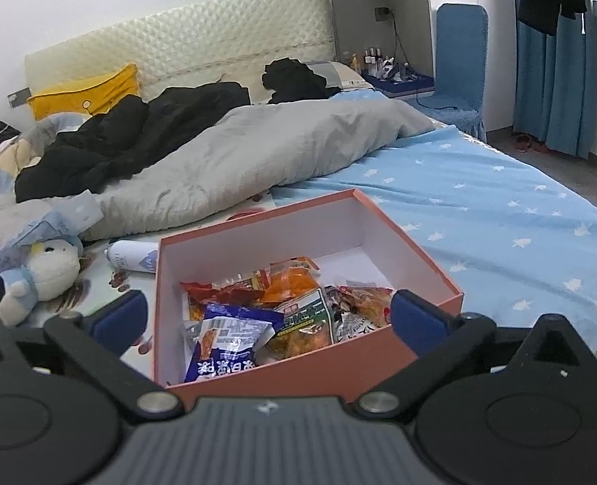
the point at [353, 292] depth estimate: 0.530 m
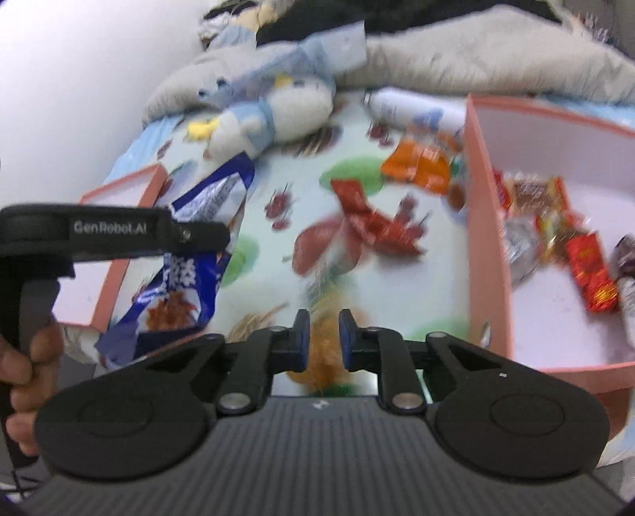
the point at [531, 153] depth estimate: 0.313 m
